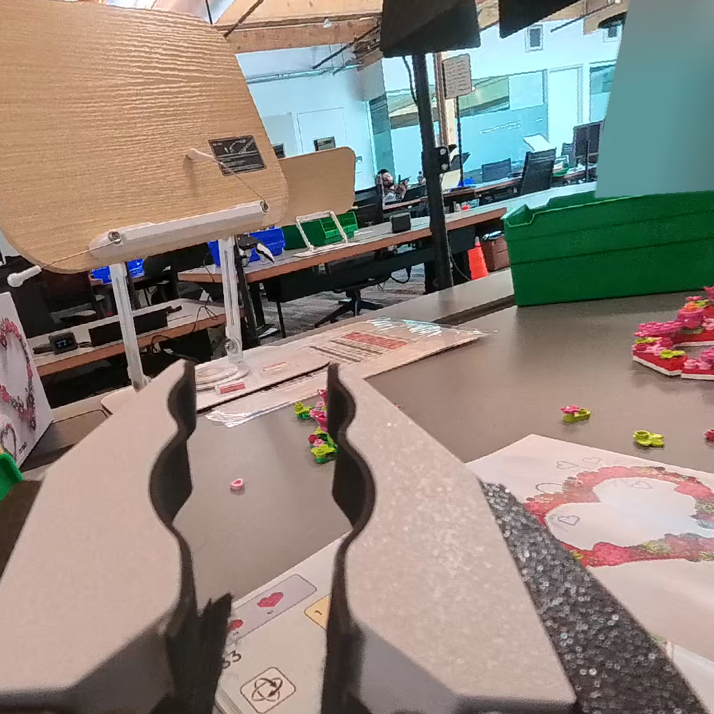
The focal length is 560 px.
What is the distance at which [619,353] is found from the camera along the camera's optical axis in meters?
0.49

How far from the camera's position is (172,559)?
0.237 ft

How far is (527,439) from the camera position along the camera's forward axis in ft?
1.19

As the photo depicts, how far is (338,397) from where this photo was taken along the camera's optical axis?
0.12 meters

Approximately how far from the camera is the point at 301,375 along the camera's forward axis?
1.857 ft

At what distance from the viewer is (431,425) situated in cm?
40.4

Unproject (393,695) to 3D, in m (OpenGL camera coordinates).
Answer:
(0.004, -0.043, -0.066)

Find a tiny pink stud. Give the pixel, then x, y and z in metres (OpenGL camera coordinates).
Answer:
(237, 485), at (-0.079, -0.085, -0.341)

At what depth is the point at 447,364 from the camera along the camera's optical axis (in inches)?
21.20

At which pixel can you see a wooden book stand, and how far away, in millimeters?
[94,127], 495 millimeters

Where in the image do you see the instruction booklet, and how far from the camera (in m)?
[673, 542], 0.245 m

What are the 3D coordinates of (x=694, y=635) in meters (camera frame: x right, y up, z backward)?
(0.109, -0.095, -0.197)

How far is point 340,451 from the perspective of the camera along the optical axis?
4.11 inches
